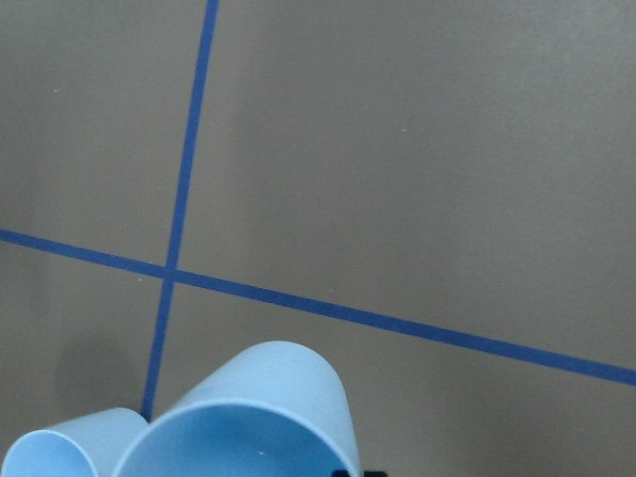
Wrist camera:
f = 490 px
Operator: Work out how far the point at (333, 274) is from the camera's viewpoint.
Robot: The point at (333, 274) sits about 14.2 in away.
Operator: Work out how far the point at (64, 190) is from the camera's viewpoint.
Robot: The point at (64, 190) sits about 16.2 in away.
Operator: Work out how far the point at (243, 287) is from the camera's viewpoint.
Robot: The point at (243, 287) sits about 14.8 in away.
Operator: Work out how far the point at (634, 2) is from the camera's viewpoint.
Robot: The point at (634, 2) sits about 12.6 in away.
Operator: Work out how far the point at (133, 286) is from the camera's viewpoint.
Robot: The point at (133, 286) sits about 15.6 in away.
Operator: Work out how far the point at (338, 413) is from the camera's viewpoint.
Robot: The point at (338, 413) sits about 6.5 in away.
